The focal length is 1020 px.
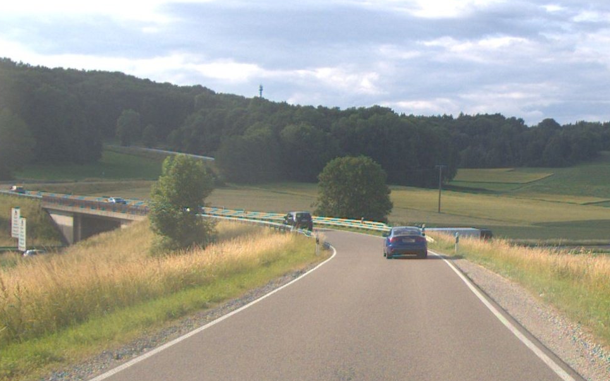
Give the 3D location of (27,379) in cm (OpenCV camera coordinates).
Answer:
(-282, 185, 1080)

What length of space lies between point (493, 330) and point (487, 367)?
4.39m

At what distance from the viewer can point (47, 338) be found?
1456 cm

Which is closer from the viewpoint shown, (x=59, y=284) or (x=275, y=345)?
(x=275, y=345)

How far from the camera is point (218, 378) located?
10.8m

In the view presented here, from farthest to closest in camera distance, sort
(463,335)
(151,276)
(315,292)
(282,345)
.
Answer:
(315,292) → (151,276) → (463,335) → (282,345)

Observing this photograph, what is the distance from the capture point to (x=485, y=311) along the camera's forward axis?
19239 mm

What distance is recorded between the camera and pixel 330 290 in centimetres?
2605

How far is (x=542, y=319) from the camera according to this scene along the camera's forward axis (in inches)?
723

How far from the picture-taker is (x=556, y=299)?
22.1 m

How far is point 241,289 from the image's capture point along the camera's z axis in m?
25.5

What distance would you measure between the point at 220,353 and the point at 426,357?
8.70 feet

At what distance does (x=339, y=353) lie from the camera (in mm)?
12959

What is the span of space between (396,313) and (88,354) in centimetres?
726

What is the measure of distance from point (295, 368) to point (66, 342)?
3616 millimetres

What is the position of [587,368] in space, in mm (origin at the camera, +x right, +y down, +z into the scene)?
(3394, 2041, 11958)

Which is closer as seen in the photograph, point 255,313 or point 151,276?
point 255,313

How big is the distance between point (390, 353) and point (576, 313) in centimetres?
706

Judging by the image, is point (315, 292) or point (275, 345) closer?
point (275, 345)

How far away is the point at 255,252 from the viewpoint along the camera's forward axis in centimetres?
3762

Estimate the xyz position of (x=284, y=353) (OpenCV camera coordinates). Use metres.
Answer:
(-0.25, 1.97, 12.96)

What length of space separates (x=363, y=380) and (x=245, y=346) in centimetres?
357

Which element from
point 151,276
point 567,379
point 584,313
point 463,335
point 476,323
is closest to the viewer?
point 567,379
